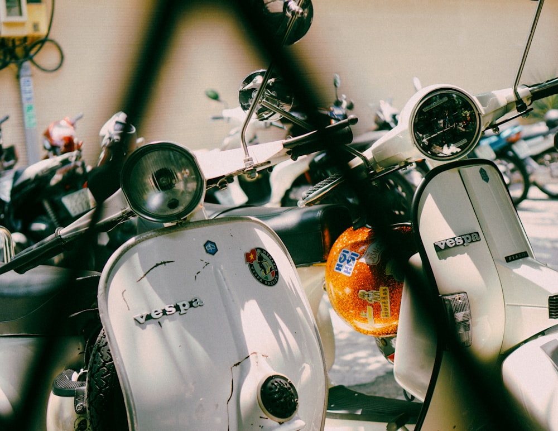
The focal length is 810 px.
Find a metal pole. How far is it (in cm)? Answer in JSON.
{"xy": [29, 113], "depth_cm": 500.4}
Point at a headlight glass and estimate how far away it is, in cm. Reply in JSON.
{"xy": [162, 181], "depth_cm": 154.4}
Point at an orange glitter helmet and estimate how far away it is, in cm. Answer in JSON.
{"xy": [366, 281], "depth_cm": 183.3}
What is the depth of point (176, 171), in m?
1.546
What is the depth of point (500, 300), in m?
1.694
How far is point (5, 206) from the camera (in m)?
3.837
